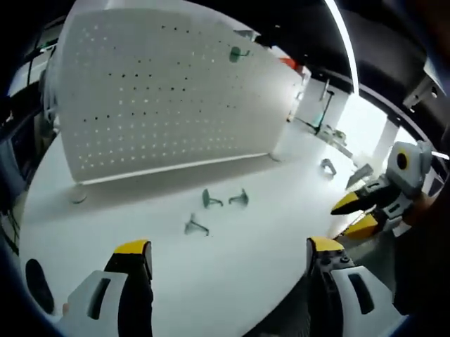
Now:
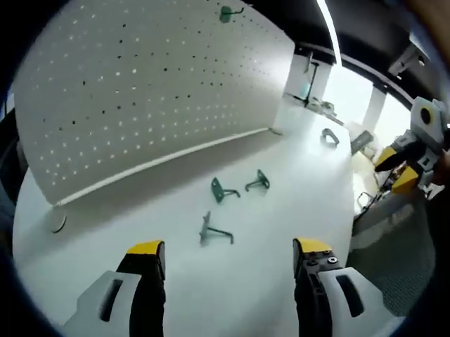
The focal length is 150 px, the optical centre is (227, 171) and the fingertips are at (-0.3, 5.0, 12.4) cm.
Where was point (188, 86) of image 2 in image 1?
[194, 113]
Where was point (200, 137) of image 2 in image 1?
[195, 156]
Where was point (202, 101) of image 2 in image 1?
[203, 126]
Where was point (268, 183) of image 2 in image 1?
[248, 200]
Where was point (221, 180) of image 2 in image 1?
[210, 191]
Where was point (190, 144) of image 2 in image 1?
[187, 160]
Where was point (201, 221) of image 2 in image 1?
[189, 216]
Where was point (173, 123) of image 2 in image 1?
[174, 142]
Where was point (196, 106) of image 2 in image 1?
[198, 129]
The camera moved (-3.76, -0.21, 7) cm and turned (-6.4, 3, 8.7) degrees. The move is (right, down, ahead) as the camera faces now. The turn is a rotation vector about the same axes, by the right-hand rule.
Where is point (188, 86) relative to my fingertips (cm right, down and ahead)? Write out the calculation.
Match in image 1: (194, 113)
Lens distortion: too large to triangulate
Depth ≈ 23.3 cm
Right of the camera ≈ -6.9 cm
Down from the camera ≈ -15.4 cm
Offset = (right, down, depth) - fingertips = (-6.9, -15.4, 23.3) - (-0.3, 5.0, 12.4) = (-6.6, -20.4, 10.9) cm
Between the fingers? no
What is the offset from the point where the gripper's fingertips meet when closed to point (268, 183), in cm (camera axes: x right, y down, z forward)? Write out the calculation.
Match in image 1: (248, 200)
Lens distortion: small
With the camera's turn undone = (248, 200) rotated by (6.4, -3, -8.7) degrees = (243, 180)
Shift in x = 243 - 268 = -25 px
Pixels from centre = 243 - 227 = 16 px
Depth = (focal length × move right - pixels from centre × move ahead) / shift = (150 × (-3.76) - 16 × 7) / (-25) = (-564 - 112) / (-25) = -676 / (-25) = 27.0 cm
Right of the camera ≈ 7.7 cm
Down from the camera ≈ 2.2 cm
Offset = (right, down, depth) - fingertips = (7.7, 2.2, 27.0) - (-0.3, 5.0, 12.4) = (8.0, -2.8, 14.6) cm
Between the fingers? no
